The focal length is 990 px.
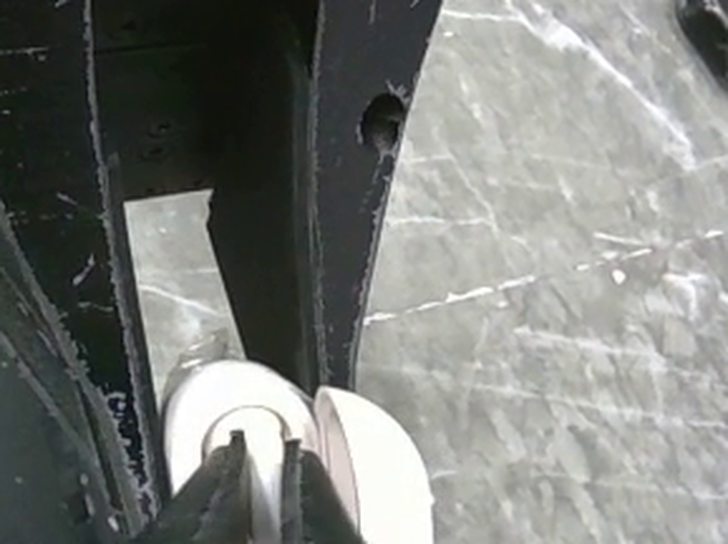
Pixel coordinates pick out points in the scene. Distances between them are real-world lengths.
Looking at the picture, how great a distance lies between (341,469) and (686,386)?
14.75 inches

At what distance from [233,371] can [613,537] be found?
1.165 ft

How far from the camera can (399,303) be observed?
1.513ft

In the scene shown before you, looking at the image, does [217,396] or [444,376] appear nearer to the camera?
[217,396]

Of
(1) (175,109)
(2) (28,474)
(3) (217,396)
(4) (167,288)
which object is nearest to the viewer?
(3) (217,396)

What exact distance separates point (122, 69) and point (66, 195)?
34 millimetres

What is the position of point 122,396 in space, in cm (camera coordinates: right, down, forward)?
(-3.6, 1.9, 14.6)

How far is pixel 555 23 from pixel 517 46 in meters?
0.024

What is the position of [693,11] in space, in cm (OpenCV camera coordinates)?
(16.2, -12.8, 51.0)

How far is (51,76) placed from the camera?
0.124 m

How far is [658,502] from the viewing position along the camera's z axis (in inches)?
18.61

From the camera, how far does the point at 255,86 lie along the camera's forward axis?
0.164m

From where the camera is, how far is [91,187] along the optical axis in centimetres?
13.4

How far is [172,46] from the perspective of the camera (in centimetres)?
15.8

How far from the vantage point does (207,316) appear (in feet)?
1.444

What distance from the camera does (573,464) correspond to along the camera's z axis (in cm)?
46.6

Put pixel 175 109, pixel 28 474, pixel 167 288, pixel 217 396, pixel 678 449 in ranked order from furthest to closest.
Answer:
pixel 678 449 > pixel 167 288 > pixel 28 474 > pixel 175 109 > pixel 217 396

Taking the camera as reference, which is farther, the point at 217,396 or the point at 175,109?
the point at 175,109

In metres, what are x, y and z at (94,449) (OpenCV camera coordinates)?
(-0.047, 0.031, 0.169)

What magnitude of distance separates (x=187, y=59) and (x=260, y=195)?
2.5 cm

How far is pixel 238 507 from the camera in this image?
128 mm

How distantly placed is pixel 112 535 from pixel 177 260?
0.124 metres

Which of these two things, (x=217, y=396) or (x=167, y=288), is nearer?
(x=217, y=396)
